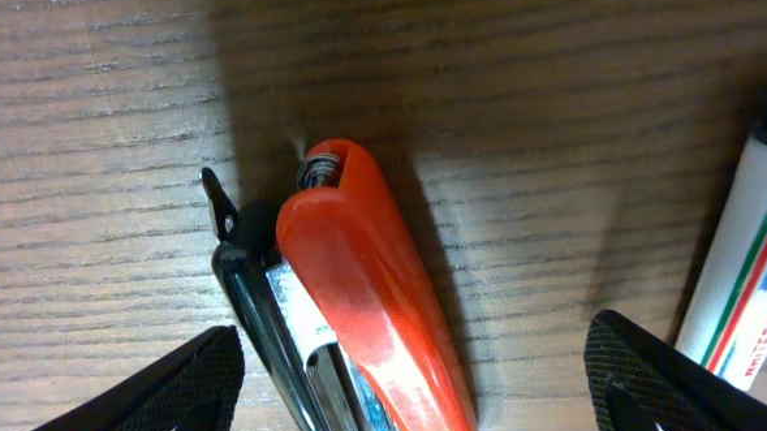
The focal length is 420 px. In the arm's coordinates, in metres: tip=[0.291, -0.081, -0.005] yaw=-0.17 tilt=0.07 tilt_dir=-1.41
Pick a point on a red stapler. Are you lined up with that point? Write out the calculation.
Red stapler: at (378, 310)
Going straight down, the gripper lands at: (397, 357)
Gap right in the image ≈ -0.005 m
Gap up in the image ≈ 0.027 m
Image right, in the arm's axes = (cos(yaw), sin(yaw)) = (cos(-0.17), sin(-0.17)) = (0.986, -0.169)
Image up, in the arm's axes = (-sin(yaw), cos(yaw)) = (0.169, 0.986)
Move = gap right * image right + gap up * image up = -0.005 * (0.986, -0.169) + 0.027 * (0.169, 0.986) = (0.000, 0.027) m
Target = tip + move = (0.291, -0.081) + (0.000, 0.027) = (0.291, -0.054) m
Distance to move = sqrt(0.000^2 + 0.027^2) = 0.027 m
Lined up (within 0.02 m)? 0.027 >= 0.02, so no
